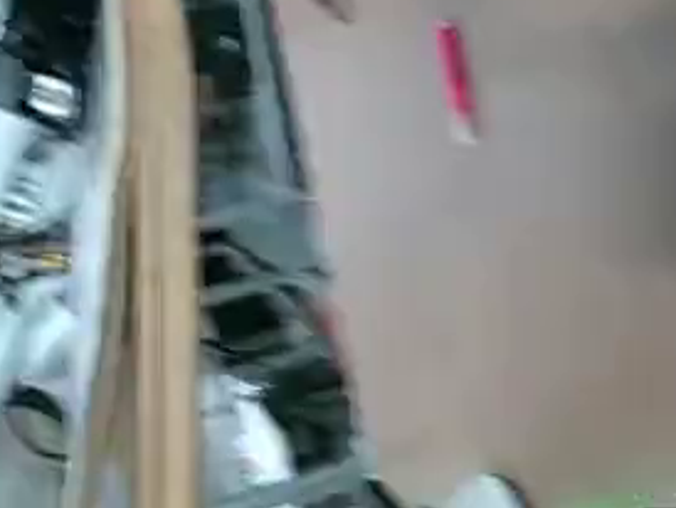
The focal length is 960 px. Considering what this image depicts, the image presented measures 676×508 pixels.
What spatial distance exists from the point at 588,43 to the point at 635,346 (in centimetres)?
25.5

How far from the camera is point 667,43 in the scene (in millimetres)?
643

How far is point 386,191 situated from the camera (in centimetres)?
129.7

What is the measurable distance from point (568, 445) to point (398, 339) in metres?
0.483

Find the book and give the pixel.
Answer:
(146,277)

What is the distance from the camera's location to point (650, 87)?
0.675m

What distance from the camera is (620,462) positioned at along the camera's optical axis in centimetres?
86.4

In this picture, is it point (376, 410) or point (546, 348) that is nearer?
point (546, 348)

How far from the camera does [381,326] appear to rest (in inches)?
58.23

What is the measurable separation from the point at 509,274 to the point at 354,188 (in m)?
0.496

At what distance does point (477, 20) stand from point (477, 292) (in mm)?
324

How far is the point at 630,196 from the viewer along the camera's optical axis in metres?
0.737

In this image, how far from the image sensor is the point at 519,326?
1.000 metres

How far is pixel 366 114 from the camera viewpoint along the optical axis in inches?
51.07

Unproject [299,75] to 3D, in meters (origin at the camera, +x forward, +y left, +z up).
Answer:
(1.580, 0.061, 0.298)

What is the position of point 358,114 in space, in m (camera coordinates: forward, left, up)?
(1.332, -0.031, 0.196)
